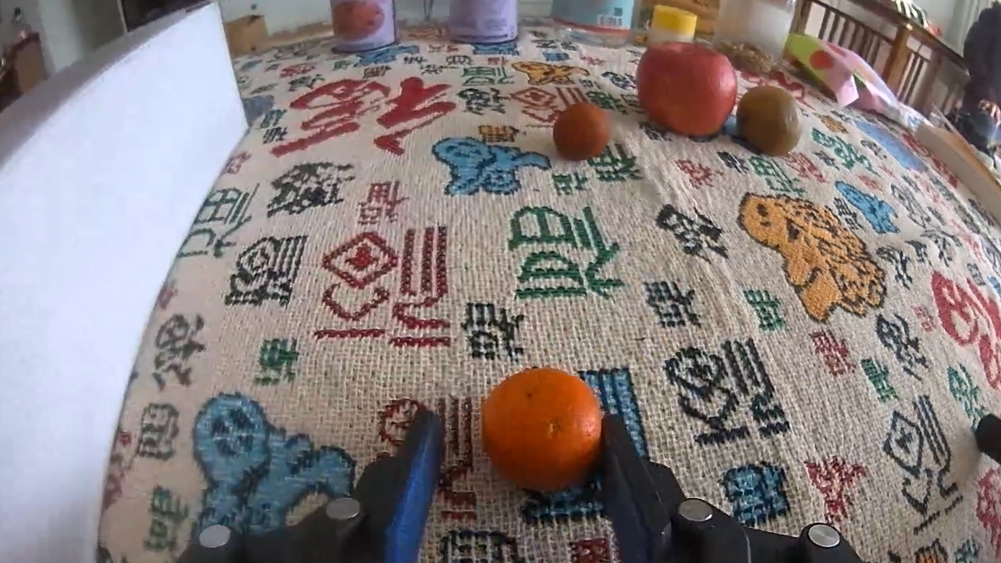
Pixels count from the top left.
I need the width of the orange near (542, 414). approximately 3.0 cm
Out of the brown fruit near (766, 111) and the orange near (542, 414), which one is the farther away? the brown fruit
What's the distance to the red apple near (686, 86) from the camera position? approximately 22.2 cm
